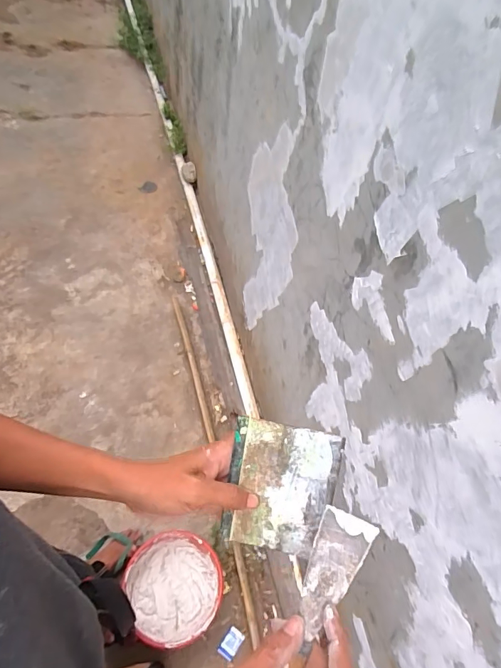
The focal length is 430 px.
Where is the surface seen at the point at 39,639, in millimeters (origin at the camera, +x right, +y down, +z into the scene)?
(-126, 183, 258)

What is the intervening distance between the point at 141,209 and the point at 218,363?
95.8 cm

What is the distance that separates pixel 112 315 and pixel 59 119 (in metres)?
1.454

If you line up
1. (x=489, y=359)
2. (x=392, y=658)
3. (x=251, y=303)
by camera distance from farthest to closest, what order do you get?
(x=251, y=303) > (x=392, y=658) > (x=489, y=359)

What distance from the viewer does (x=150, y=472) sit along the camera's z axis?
35.8cm

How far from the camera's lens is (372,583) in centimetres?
81.0

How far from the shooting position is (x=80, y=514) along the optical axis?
1284 millimetres

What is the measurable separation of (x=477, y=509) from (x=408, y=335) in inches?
9.37

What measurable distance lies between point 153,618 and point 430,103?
50.32 inches

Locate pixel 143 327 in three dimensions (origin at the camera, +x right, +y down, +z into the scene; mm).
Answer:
(-431, -27, 1734)

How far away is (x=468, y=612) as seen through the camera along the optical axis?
569mm

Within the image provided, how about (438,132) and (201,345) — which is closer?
(438,132)

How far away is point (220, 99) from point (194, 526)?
139.9 cm

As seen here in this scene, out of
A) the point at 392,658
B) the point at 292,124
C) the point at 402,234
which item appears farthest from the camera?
the point at 292,124

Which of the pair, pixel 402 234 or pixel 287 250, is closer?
pixel 402 234

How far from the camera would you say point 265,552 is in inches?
49.89

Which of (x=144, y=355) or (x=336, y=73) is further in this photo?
(x=144, y=355)

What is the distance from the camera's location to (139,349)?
1.703 meters

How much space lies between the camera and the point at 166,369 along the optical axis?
5.380 ft

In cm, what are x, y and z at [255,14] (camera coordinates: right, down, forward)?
(1.3, -78.3, 105.6)

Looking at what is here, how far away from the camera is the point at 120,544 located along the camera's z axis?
4.044 ft

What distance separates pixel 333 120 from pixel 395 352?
16.17 inches

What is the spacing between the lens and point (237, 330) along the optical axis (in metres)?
1.647
